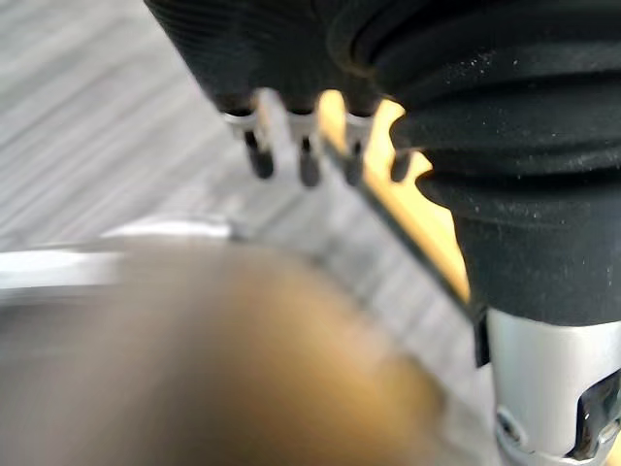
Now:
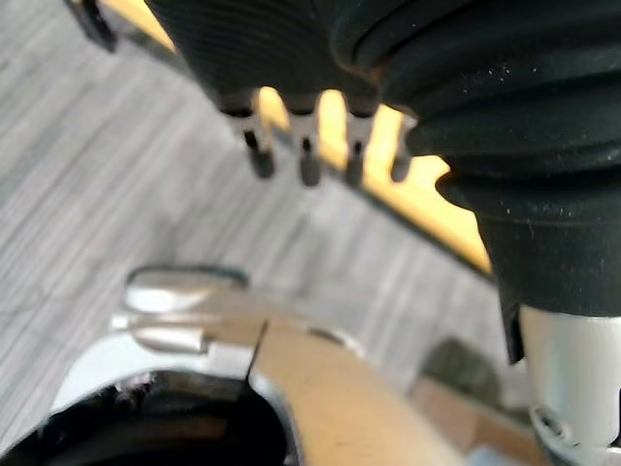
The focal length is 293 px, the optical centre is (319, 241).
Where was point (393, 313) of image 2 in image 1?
[365, 313]
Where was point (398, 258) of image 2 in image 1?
[384, 265]
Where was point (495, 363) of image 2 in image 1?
[446, 392]
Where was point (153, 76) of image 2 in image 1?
hidden
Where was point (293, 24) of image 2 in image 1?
on the gripper
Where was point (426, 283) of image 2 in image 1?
[404, 297]
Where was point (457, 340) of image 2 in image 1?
[417, 358]
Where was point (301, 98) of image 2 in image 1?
on the gripper
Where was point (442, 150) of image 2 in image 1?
on the gripper
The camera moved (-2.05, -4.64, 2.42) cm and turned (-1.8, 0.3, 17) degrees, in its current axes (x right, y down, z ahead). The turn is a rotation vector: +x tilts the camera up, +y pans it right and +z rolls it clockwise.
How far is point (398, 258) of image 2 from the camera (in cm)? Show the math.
In image 1: (384, 265)
Lens distortion: small
Without the rotation = (384, 265) rotated by (1.8, -0.3, -17) degrees = (385, 236)
Shift in y = 236 - 258 = -22 px
Pixels from centre = 236 - 241 = -5 px
Depth = (focal length × move down - pixels from centre × move ahead) / shift = (293 × (-4.64) - (-5) × 2.42) / (-22) = (-1359.52 - (-12.1)) / (-22) = -1347.42 / (-22) = 61.2 cm
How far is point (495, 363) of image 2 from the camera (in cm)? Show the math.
In image 1: (446, 392)
Lens distortion: small
Without the rotation = (446, 392) rotated by (1.8, -0.3, -17) degrees = (479, 338)
Shift in y = 338 - 363 = -25 px
Pixels from centre = 338 - 241 = 97 px
Depth = (focal length × move down - pixels from centre × move ahead) / shift = (293 × (-4.64) - 97 × 2.42) / (-25) = (-1359.52 - 234.74) / (-25) = -1594.26 / (-25) = 63.8 cm
